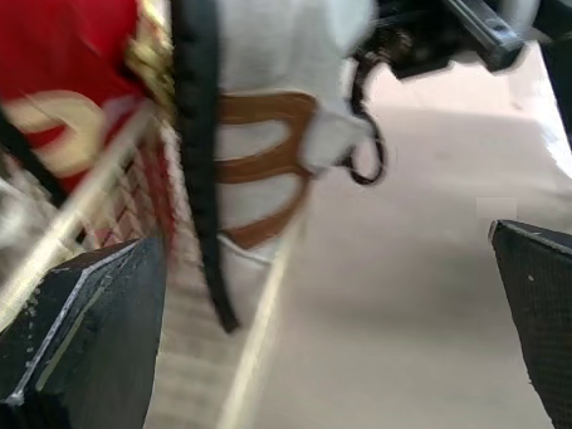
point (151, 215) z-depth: 0.237 meters
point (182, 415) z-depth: 0.243 meters
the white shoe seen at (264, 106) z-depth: 0.155 meters
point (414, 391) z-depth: 0.259 meters
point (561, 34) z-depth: 0.204 meters
